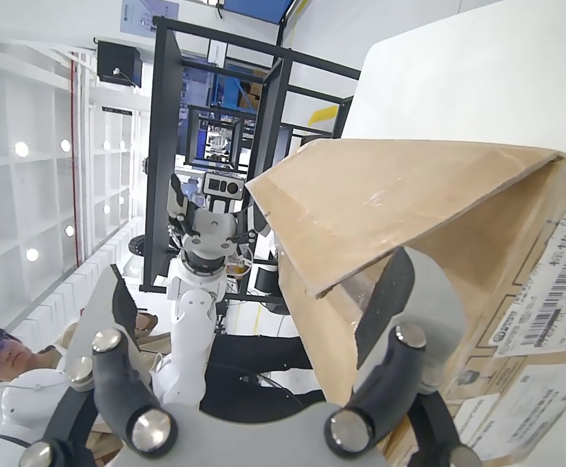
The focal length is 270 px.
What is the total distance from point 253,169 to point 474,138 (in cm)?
79.2

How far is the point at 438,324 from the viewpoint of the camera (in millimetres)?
78

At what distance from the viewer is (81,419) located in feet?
0.208

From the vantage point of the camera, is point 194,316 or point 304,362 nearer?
point 194,316

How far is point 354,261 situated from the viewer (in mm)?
133

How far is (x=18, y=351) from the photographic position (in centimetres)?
75.2

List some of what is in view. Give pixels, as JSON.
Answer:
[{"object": "white label", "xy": [552, 305]}]

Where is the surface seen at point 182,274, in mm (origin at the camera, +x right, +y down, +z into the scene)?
(-158, 65, 406)

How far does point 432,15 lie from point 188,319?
5.626 feet

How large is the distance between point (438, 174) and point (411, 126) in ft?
1.133

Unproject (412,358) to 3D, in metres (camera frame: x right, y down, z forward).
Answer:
(0.033, 0.033, 0.071)

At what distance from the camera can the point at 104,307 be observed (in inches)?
3.32

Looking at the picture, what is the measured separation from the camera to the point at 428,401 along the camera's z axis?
0.250 feet

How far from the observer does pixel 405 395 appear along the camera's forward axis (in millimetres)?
65

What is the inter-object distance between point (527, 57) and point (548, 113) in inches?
2.89

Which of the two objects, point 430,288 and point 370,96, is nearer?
point 430,288

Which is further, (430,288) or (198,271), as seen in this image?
(198,271)

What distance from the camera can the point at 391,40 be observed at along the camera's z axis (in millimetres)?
531
